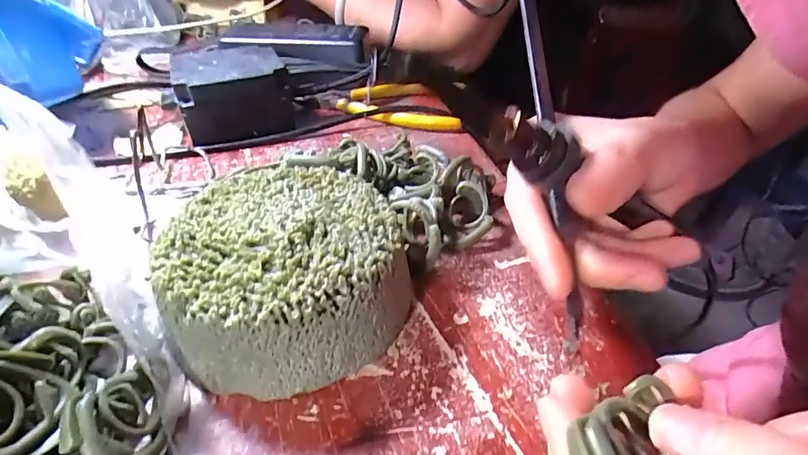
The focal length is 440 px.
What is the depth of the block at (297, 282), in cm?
19.5
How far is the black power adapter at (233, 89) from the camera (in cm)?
34.1
